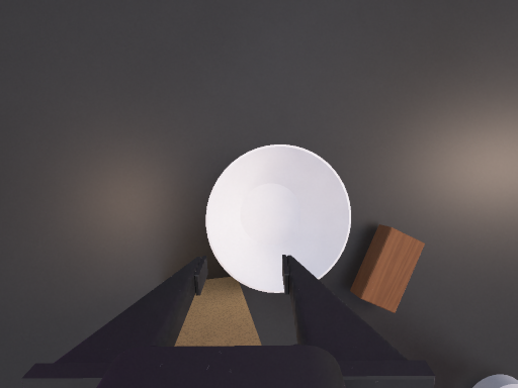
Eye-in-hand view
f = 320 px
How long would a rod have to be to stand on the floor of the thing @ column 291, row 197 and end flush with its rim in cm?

4.1

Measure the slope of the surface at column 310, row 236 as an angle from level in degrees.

48

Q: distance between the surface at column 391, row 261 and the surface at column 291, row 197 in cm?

11.0

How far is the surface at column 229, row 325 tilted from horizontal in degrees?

90

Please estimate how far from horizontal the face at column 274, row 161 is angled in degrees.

53

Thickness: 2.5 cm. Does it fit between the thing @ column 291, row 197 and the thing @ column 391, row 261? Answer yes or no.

yes

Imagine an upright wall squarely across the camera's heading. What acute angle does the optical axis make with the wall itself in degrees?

10

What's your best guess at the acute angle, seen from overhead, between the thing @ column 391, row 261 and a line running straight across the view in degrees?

65

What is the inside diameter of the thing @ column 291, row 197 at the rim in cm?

11.7

